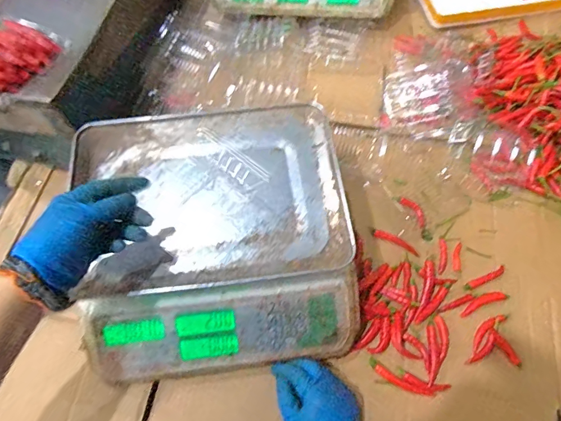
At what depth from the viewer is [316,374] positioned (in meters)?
0.475

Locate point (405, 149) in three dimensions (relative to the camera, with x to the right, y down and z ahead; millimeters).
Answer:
(197, -95, 649)

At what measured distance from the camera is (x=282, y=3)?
29.77 inches

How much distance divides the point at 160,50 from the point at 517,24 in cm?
65.7

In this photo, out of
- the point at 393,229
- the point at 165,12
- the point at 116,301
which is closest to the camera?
the point at 116,301

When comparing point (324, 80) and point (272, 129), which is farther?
point (324, 80)

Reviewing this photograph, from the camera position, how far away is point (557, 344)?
1.721 ft

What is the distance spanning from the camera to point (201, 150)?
0.543 meters

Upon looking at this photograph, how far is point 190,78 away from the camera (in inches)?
28.04

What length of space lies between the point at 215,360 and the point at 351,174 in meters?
0.334

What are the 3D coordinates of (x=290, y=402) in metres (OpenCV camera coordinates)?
(0.011, 0.219, 0.461)

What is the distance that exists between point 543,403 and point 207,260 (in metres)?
0.439

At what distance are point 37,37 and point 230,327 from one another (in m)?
0.437

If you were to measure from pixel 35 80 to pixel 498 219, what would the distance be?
649 millimetres

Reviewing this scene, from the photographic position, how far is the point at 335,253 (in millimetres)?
464

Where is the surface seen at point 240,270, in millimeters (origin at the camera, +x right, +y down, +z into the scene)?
(-46, 68, 463)

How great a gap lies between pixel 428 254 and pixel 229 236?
0.291m

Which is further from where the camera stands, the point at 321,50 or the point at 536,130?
the point at 321,50

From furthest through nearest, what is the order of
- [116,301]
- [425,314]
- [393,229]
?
1. [393,229]
2. [425,314]
3. [116,301]

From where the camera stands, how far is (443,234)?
1.958 feet

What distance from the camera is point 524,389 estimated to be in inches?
19.54

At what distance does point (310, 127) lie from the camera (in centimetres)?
54.9

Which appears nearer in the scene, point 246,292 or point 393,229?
point 246,292
